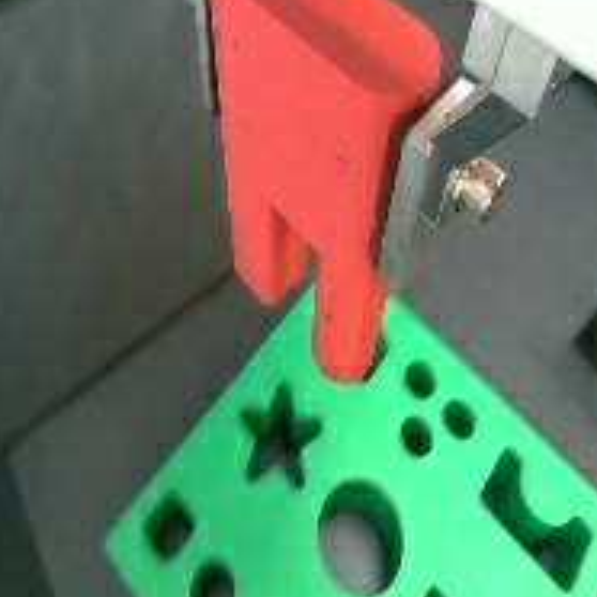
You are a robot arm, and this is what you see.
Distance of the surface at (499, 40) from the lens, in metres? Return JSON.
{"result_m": 0.094}
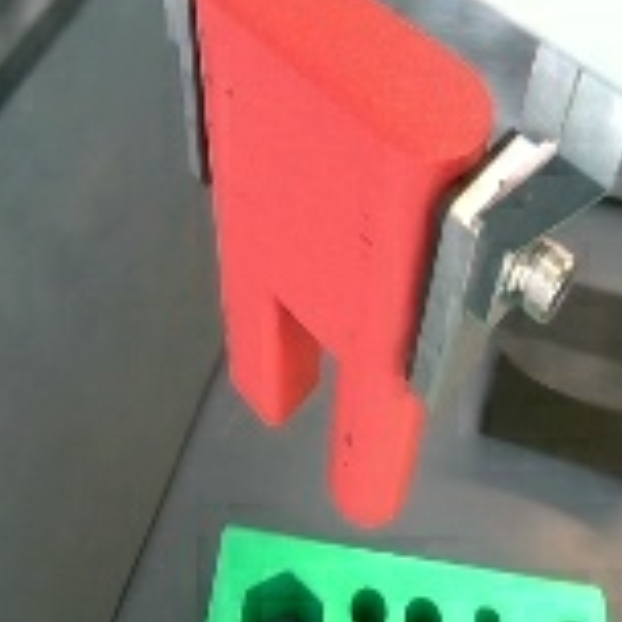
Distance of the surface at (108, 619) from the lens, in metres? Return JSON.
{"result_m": 0.407}
